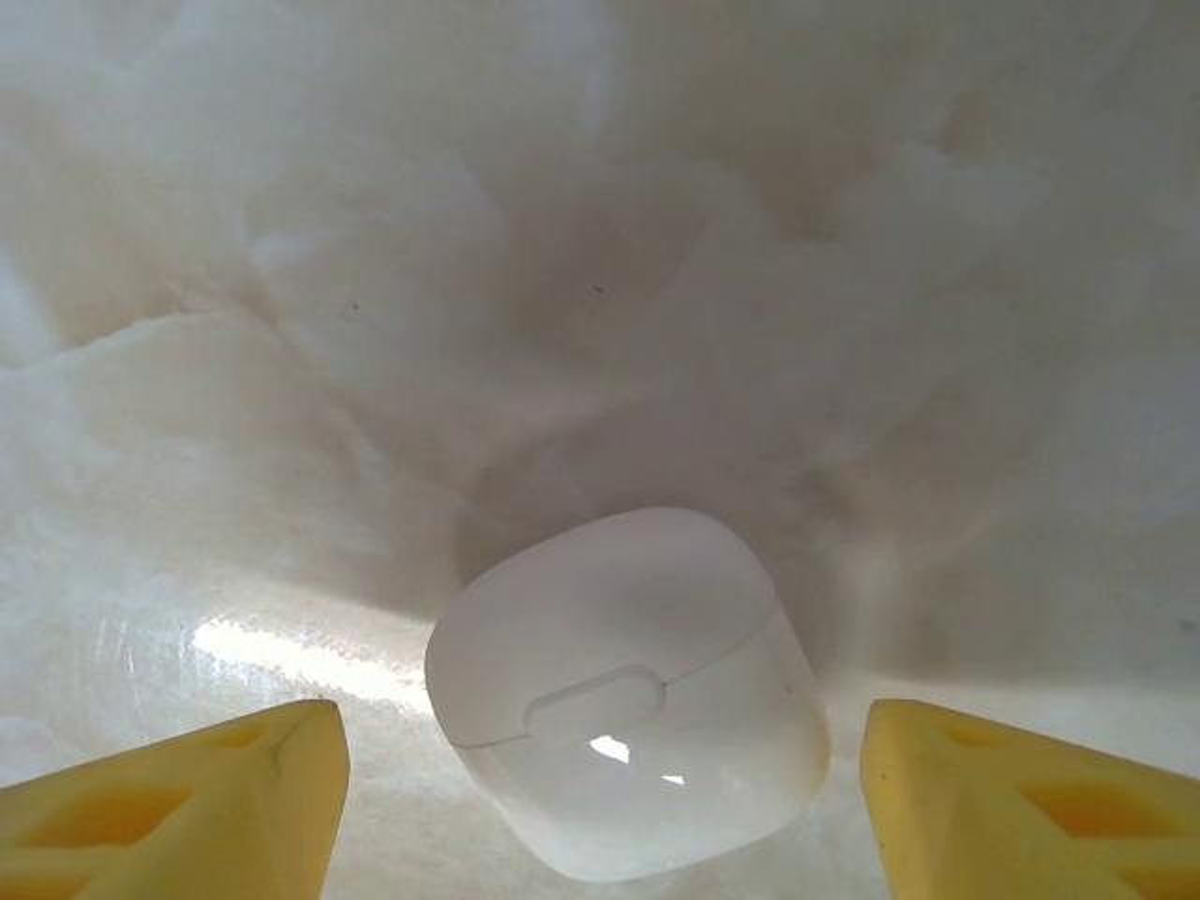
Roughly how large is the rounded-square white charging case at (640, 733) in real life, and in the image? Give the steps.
True size: about 4.4 cm
Endpoints: (556, 536), (696, 862)
Size in pixels = sqrt((696 - 556)^2 + (862 - 536)^2) = 355 px
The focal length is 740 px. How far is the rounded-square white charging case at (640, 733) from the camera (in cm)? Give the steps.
Distance = focal length * true size / size in pixels = 740 * 4.4 / 355 = 9.2 cm
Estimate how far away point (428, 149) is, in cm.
8.9
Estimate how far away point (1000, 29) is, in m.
0.079
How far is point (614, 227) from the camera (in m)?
0.089
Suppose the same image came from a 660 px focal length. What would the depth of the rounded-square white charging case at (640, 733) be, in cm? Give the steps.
Distance = focal length * true size / size in pixels = 660 * 4.4 / 355 = 8.2 cm
